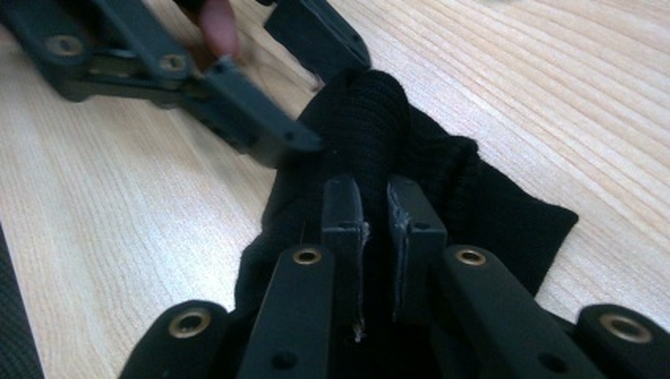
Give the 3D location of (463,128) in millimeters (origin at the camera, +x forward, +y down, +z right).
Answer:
(130, -23, 49)

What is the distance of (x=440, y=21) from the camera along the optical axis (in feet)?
0.507

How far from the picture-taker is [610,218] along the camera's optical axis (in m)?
0.109

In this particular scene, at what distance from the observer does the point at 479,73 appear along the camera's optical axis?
0.140 metres

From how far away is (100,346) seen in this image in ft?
0.368

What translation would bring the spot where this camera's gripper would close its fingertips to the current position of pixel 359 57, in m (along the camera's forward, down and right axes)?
(0.014, -0.055, 0.000)

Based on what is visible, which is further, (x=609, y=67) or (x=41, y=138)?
(x=41, y=138)

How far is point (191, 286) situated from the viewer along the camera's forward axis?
0.384 feet

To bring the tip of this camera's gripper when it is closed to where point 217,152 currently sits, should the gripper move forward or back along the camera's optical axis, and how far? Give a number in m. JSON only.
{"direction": "forward", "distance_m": 0.027}

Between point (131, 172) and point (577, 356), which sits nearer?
point (577, 356)

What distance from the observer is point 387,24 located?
0.158 meters

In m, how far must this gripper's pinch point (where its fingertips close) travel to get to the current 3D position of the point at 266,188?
0.039

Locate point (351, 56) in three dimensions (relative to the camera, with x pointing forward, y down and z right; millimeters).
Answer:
(127, -49, 6)

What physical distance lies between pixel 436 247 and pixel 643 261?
0.260 ft

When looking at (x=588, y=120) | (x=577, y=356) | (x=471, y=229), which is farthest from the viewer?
(x=588, y=120)

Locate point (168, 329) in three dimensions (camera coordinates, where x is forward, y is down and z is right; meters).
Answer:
(0.054, 0.022, -0.026)

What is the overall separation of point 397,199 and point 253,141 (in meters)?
0.047

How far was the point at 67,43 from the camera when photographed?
0.077m

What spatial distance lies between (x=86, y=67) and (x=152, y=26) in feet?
0.063

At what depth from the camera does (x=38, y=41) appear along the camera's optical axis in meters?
0.074

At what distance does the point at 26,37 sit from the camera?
0.242 ft

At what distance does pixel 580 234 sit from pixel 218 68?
12.2cm

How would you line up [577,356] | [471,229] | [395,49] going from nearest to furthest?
[577,356] → [471,229] → [395,49]

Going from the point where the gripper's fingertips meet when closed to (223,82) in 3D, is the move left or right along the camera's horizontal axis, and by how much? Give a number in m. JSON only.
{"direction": "left", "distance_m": 0.040}

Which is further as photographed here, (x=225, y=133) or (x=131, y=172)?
(x=131, y=172)

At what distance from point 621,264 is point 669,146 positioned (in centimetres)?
4.9

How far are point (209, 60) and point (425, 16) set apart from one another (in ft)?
0.338
